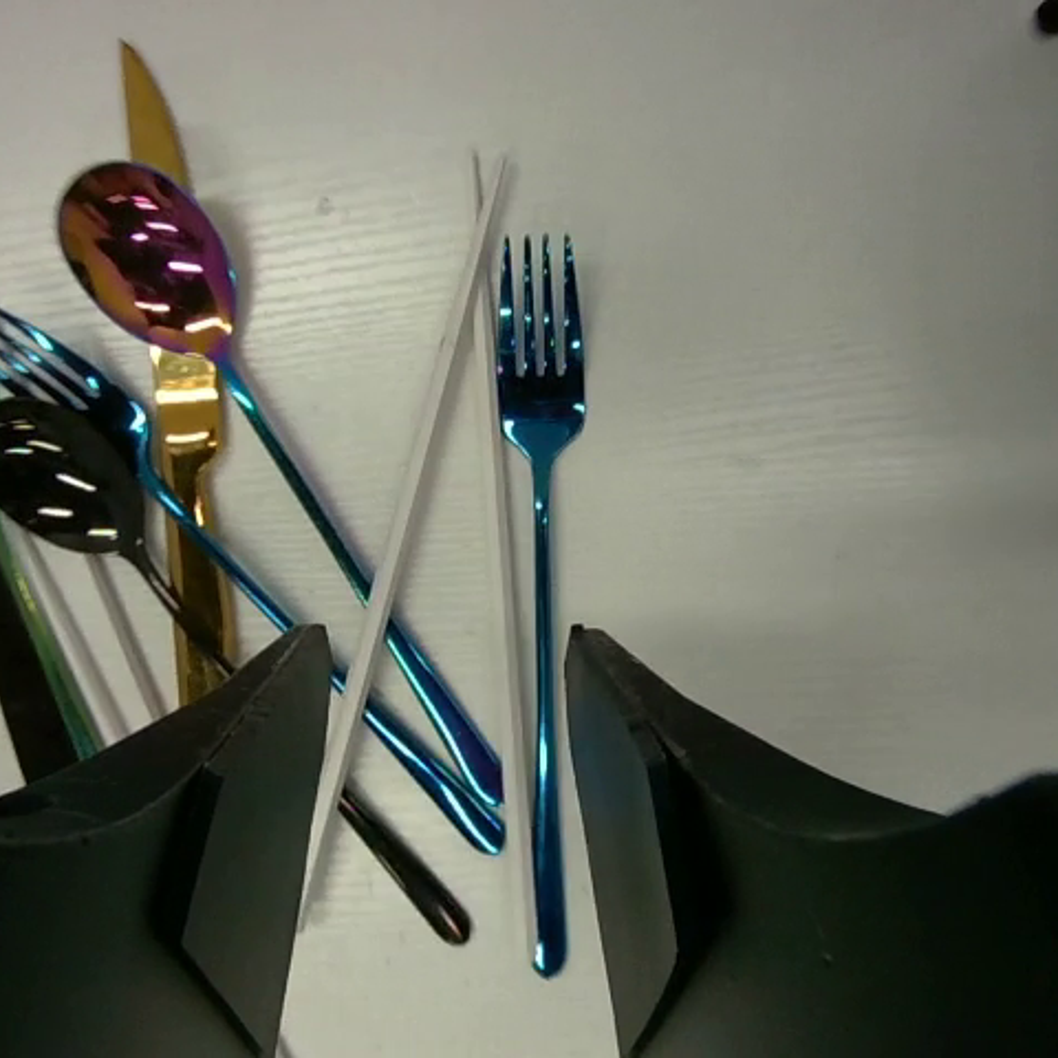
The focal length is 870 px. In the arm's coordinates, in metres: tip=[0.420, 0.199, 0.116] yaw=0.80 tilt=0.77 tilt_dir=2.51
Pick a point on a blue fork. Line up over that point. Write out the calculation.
Blue fork: at (538, 554)
Going straight down, the gripper lands at: (498, 566)
Error right in the image ≈ 0.011 m
Error up in the image ≈ 0.004 m
Image right, in the arm's axes = (cos(yaw), sin(yaw)) = (cos(0.80), sin(0.80)) = (0.697, 0.717)
Image up, in the arm's axes = (-sin(yaw), cos(yaw)) = (-0.717, 0.697)
Move = error right * image right + error up * image up = 0.011 * (0.697, 0.717) + 0.004 * (-0.717, 0.697) = (0.005, 0.011) m
Target = tip + move = (0.420, 0.199) + (0.005, 0.011) = (0.425, 0.210) m
Distance to move = sqrt(0.005^2 + 0.011^2) = 0.012 m
Already lined up (within 0.02 m)? 0.012 < 0.02, so yes
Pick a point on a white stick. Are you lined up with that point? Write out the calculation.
White stick: at (435, 397)
Going straight down, the gripper lands at: (498, 566)
Error right in the image ≈ -0.018 m
Error up in the image ≈ 0.048 m
Image right, in the arm's axes = (cos(yaw), sin(yaw)) = (cos(0.80), sin(0.80)) = (0.697, 0.717)
Image up, in the arm's axes = (-sin(yaw), cos(yaw)) = (-0.717, 0.697)
Move = error right * image right + error up * image up = -0.018 * (0.697, 0.717) + 0.048 * (-0.717, 0.697) = (-0.047, 0.021) m
Target = tip + move = (0.420, 0.199) + (-0.047, 0.021) = (0.373, 0.220) m
Distance to move = sqrt((-0.047)^2 + 0.021^2) = 0.051 m
Lined up (within 0.02 m)? 0.051 >= 0.02, so no
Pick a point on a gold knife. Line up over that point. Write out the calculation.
Gold knife: at (190, 463)
Going straight down, the gripper lands at: (498, 566)
Error right in the image ≈ -0.089 m
Error up in the image ≈ 0.030 m
Image right, in the arm's axes = (cos(yaw), sin(yaw)) = (cos(0.80), sin(0.80)) = (0.697, 0.717)
Image up, in the arm's axes = (-sin(yaw), cos(yaw)) = (-0.717, 0.697)
Move = error right * image right + error up * image up = -0.089 * (0.697, 0.717) + 0.030 * (-0.717, 0.697) = (-0.084, -0.043) m
Target = tip + move = (0.420, 0.199) + (-0.084, -0.043) = (0.336, 0.156) m
Distance to move = sqrt((-0.084)^2 + (-0.043)^2) = 0.094 m
Already lined up (within 0.02 m)? 0.094 >= 0.02, so no
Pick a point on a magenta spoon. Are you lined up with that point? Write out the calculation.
Magenta spoon: at (148, 252)
Going straight down, the gripper lands at: (498, 566)
Error right in the image ≈ -0.089 m
Error up in the image ≈ 0.087 m
Image right, in the arm's axes = (cos(yaw), sin(yaw)) = (cos(0.80), sin(0.80)) = (0.697, 0.717)
Image up, in the arm's axes = (-sin(yaw), cos(yaw)) = (-0.717, 0.697)
Move = error right * image right + error up * image up = -0.089 * (0.697, 0.717) + 0.087 * (-0.717, 0.697) = (-0.124, -0.003) m
Target = tip + move = (0.420, 0.199) + (-0.124, -0.003) = (0.296, 0.196) m
Distance to move = sqrt((-0.124)^2 + (-0.003)^2) = 0.124 m
Lined up (within 0.02 m)? 0.124 >= 0.02, so no
